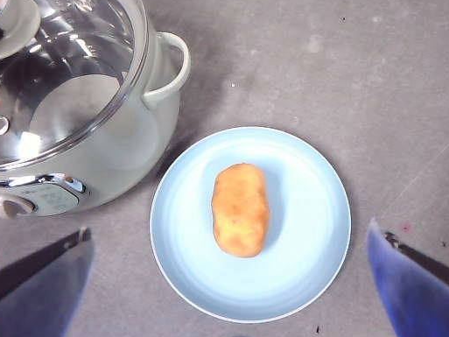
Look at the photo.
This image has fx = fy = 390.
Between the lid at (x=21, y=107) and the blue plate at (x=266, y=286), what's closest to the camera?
blue plate

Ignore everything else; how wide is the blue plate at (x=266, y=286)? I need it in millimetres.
200

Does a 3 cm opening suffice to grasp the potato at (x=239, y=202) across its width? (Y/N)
N

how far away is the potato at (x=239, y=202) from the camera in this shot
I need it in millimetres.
368

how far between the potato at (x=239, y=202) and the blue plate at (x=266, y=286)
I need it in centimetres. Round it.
9

